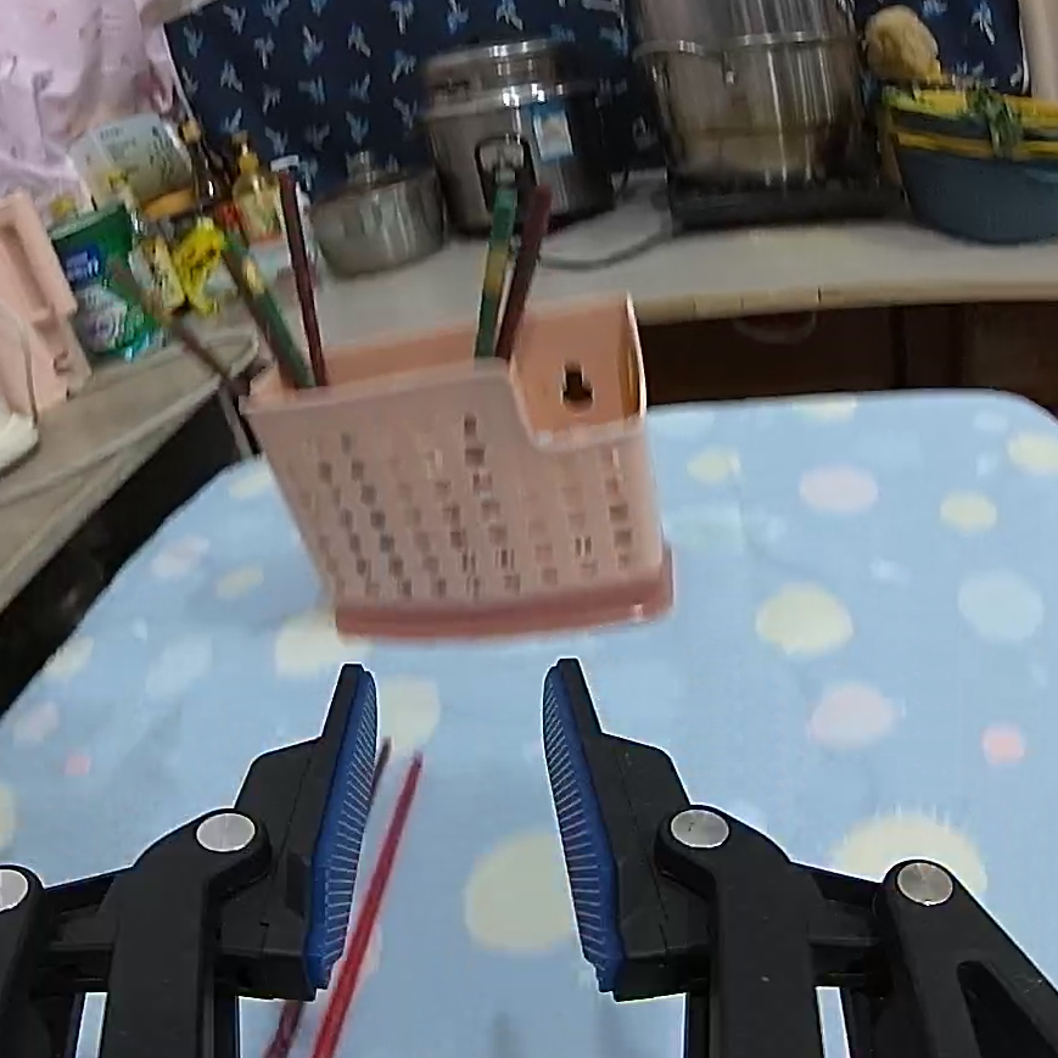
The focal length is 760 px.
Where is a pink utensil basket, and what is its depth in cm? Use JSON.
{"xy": [457, 494], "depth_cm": 34.5}
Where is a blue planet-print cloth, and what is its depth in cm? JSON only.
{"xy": [917, 643], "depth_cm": 29.5}
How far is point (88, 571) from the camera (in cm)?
69.4
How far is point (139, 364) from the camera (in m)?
0.80
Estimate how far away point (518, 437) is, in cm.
32.4
